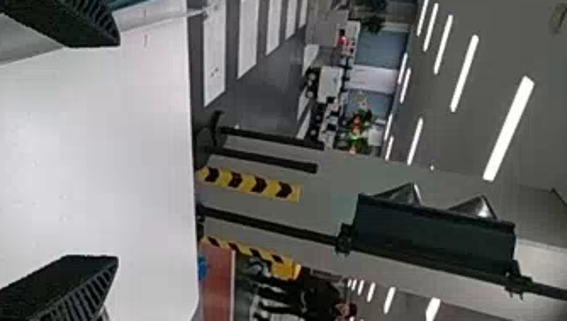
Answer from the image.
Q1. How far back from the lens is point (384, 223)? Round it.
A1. I'd say 1.9 metres.

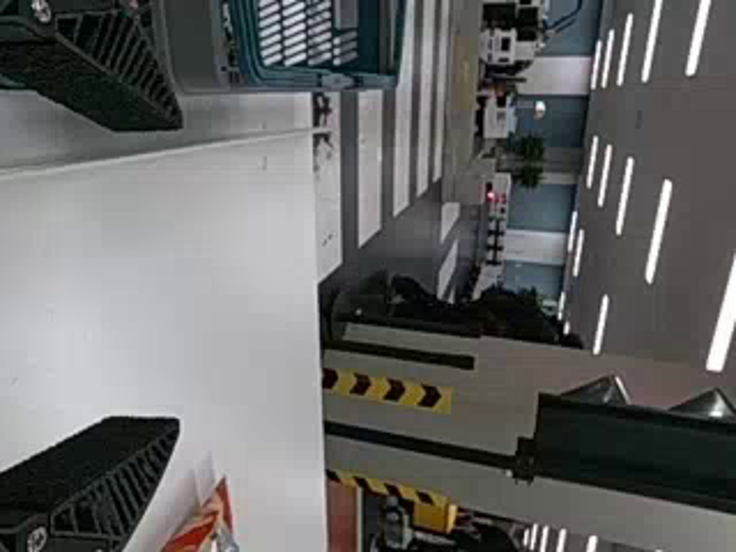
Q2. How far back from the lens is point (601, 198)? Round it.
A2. I'd say 10.1 metres.

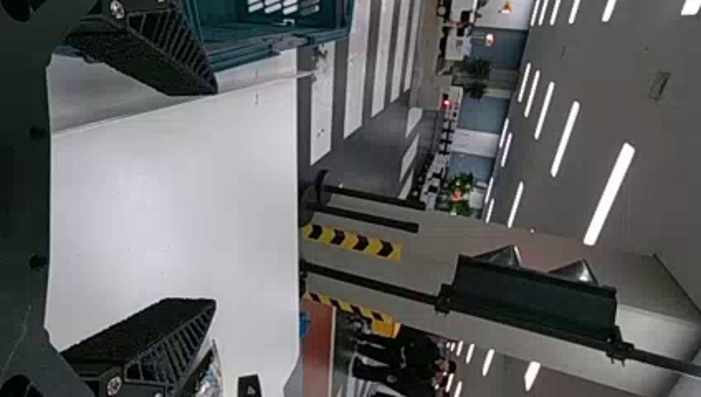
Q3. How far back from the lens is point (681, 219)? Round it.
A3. I'd say 2.6 metres.

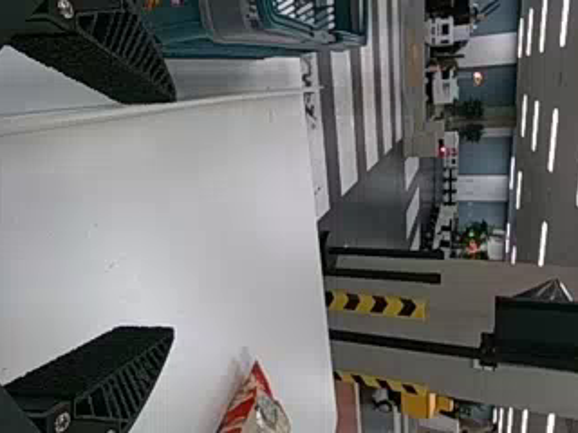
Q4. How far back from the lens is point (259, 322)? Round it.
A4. I'd say 0.6 metres.

